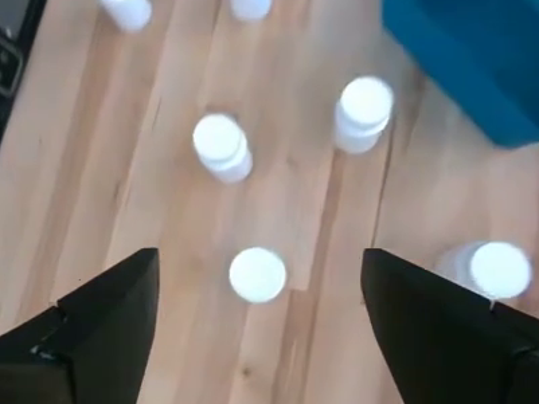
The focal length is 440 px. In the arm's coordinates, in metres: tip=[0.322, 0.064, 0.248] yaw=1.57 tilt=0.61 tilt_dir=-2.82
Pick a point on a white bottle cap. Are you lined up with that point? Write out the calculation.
White bottle cap: at (256, 273)
Going straight down, the gripper lands at: (308, 286)
Gap right in the picture ≈ -0.032 m
Gap up in the picture ≈ 0.008 m
Picture right, in the arm's axes = (cos(yaw), sin(yaw)) = (cos(1.57), sin(1.57)) = (0.001, 1.000)
Picture up, in the arm's axes = (-sin(yaw), cos(yaw)) = (-1.000, 0.001)
Move = gap right * picture right + gap up * picture up = -0.032 * (0.001, 1.000) + 0.008 * (-1.000, 0.001) = (-0.008, -0.032) m
New position = tip + move = (0.322, 0.064) + (-0.008, -0.032) = (0.314, 0.032) m
Length of the move = sqrt((-0.008)^2 + (-0.032)^2) = 0.033 m
Lined up (within 0.02 m)? 0.033 >= 0.02, so no
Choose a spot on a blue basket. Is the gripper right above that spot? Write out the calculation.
Blue basket: at (528, 31)
Going straight down, the gripper lands at: (308, 286)
Gap right in the picture ≈ 0.193 m
Gap up in the picture ≈ 0.214 m
Picture right, in the arm's axes = (cos(yaw), sin(yaw)) = (cos(1.57), sin(1.57)) = (0.001, 1.000)
Picture up, in the arm's axes = (-sin(yaw), cos(yaw)) = (-1.000, 0.001)
Move = gap right * picture right + gap up * picture up = 0.193 * (0.001, 1.000) + 0.214 * (-1.000, 0.001) = (-0.214, 0.193) m
New position = tip + move = (0.322, 0.064) + (-0.214, 0.193) = (0.108, 0.257) m
Length of the move = sqrt((-0.214)^2 + 0.193^2) = 0.288 m
Lined up (within 0.02 m)? 0.288 >= 0.02, so no
